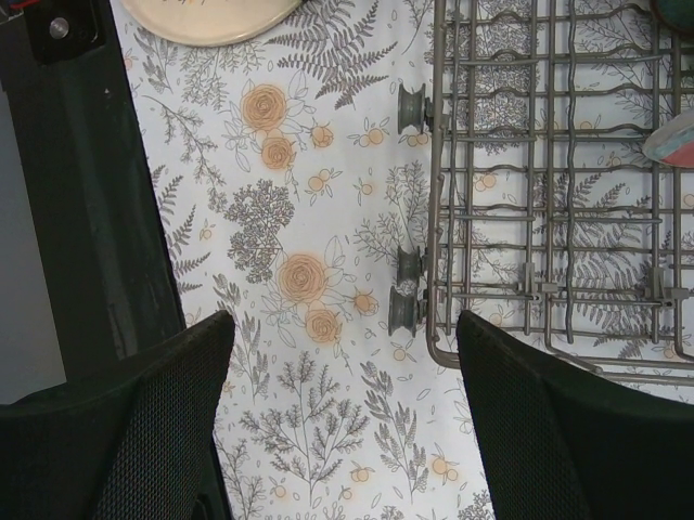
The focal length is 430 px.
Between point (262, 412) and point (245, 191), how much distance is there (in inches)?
7.20

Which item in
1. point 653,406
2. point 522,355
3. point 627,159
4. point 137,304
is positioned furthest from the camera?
point 137,304

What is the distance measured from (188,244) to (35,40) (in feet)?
0.81

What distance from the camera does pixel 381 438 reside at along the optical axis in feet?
1.08

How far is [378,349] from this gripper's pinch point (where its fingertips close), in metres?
0.19

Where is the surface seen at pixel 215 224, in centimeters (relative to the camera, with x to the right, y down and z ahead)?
(-11.1, -3.4, 35.9)

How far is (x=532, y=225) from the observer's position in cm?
31.5

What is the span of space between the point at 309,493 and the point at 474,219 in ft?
0.82

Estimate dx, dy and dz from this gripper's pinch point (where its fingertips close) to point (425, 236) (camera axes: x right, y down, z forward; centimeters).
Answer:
(6.2, -4.1, 18.1)

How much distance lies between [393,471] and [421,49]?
33.2 centimetres

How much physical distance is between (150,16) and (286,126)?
16.7cm

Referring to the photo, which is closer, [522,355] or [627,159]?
[522,355]

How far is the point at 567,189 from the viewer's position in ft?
1.02

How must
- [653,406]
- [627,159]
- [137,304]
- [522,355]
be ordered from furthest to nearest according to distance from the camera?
[137,304], [627,159], [522,355], [653,406]

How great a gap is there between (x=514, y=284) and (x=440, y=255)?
0.06 m

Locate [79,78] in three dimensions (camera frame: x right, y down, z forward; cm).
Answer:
(-24.6, -17.1, 38.7)

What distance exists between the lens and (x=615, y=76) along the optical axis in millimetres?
309

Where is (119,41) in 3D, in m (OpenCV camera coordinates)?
(-0.206, -0.202, 0.381)

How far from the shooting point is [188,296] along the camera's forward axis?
361 mm

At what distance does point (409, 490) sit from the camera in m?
0.33

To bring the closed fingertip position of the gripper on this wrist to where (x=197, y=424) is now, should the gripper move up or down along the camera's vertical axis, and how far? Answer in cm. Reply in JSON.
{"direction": "down", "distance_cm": 2.4}

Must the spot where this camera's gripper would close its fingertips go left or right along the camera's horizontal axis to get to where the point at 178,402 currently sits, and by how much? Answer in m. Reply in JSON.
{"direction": "left", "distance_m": 0.039}

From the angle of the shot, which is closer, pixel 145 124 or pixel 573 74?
pixel 573 74

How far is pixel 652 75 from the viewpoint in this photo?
11.95 inches

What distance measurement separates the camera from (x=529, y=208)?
31.4 centimetres

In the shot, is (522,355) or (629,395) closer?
(629,395)

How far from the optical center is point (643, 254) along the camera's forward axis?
0.994ft
